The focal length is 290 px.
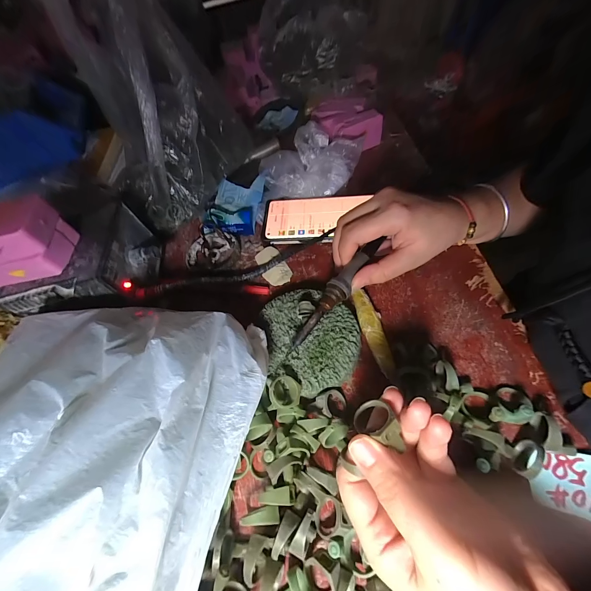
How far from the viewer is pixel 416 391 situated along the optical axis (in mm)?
242

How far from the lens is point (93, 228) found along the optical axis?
28.4 cm

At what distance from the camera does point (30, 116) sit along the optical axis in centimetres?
35.6

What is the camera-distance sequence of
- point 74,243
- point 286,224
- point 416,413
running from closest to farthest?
point 416,413, point 74,243, point 286,224

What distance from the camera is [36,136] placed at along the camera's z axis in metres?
0.376

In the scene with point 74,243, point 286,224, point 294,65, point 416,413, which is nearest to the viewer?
point 416,413

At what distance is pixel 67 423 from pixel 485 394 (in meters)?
0.289

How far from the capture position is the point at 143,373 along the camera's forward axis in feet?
0.591

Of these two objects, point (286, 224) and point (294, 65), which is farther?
point (294, 65)

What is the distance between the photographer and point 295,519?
7.85 inches

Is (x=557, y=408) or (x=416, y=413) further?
(x=557, y=408)

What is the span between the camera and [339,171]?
1.297 feet

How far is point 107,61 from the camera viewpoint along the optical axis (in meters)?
0.275

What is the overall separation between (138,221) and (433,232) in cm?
31.8

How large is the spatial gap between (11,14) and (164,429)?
76.1 cm

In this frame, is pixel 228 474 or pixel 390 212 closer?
pixel 228 474

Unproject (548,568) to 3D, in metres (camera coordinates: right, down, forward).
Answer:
(0.126, 0.136, 0.142)

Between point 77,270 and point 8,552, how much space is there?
0.684 ft

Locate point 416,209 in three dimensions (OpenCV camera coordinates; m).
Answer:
(0.105, -0.075, 0.248)

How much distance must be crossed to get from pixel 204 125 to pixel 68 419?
34.5cm

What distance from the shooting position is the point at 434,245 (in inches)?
10.39

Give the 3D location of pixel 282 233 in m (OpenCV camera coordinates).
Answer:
(-0.016, -0.077, 0.357)

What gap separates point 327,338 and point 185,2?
0.540 metres
